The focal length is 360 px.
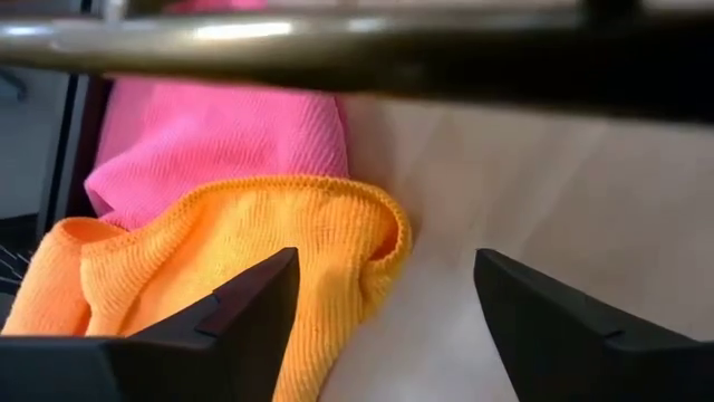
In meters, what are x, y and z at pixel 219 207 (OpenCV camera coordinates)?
(-0.055, 0.001, 0.140)

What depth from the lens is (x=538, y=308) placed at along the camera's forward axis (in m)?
0.08

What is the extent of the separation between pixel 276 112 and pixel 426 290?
3.32 inches

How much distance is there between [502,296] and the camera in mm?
90

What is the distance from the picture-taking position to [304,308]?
0.398 feet

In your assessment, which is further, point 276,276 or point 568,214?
point 568,214

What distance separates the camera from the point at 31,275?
0.17m

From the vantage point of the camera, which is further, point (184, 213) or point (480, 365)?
point (184, 213)

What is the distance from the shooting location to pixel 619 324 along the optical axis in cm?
6.4

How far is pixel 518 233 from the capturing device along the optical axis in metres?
0.11

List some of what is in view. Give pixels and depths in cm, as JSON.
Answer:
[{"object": "orange cloth", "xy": [240, 229], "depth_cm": 13.3}, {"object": "pink cloth", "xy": [212, 133], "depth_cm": 14.5}]

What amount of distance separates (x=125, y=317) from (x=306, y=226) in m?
0.10

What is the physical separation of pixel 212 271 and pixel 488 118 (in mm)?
113

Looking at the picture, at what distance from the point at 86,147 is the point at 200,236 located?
0.297ft

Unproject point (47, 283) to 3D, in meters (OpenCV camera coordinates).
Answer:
(-0.142, 0.036, 0.162)

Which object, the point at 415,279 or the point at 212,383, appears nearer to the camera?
the point at 212,383

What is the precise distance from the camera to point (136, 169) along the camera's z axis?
0.16 m

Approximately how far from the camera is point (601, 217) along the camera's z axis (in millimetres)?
102
